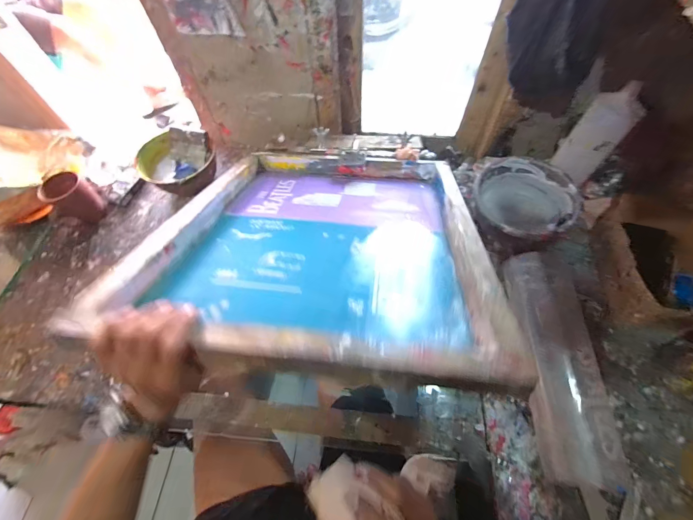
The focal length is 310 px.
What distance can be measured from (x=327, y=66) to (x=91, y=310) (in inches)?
25.76

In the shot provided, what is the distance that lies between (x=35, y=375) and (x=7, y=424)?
2.309ft

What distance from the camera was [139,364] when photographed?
27.7 centimetres

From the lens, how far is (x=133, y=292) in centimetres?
36.5

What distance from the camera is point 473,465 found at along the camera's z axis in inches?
18.55

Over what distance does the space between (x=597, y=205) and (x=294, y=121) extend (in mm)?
750

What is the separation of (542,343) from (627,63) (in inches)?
24.66

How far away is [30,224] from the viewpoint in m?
0.69

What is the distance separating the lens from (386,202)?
60.1 centimetres

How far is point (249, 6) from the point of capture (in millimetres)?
610

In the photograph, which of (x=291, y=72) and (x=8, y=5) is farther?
(x=8, y=5)

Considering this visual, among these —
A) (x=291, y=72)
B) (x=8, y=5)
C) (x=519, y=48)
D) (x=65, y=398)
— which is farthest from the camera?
(x=8, y=5)

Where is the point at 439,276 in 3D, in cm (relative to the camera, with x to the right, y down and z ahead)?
(12.7, 2.3, 42.8)

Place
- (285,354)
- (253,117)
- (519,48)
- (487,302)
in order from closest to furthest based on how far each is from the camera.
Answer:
1. (285,354)
2. (487,302)
3. (519,48)
4. (253,117)

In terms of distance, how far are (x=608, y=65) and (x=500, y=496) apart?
34.02 inches

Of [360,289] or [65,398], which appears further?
[65,398]

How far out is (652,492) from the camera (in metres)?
0.45

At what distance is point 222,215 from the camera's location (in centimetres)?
56.2

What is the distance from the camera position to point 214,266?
1.428 feet

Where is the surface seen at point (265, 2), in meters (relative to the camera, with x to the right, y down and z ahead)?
(-0.158, -0.498, 0.603)

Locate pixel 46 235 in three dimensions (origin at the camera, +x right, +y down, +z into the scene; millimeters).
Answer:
(-687, -57, 713)

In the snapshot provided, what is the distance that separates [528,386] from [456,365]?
0.196 ft

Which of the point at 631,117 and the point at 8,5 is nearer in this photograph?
the point at 631,117
